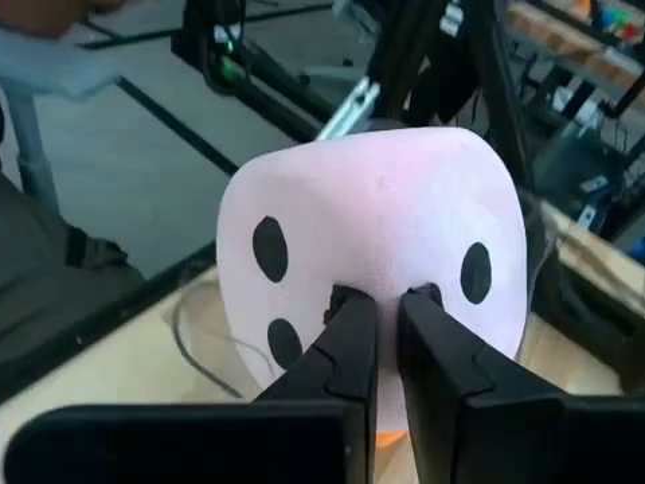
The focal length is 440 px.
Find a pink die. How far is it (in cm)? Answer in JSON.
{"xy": [367, 202], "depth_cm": 10.1}
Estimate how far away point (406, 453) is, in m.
0.285
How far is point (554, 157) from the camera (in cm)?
209.0
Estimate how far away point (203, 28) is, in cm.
49.4
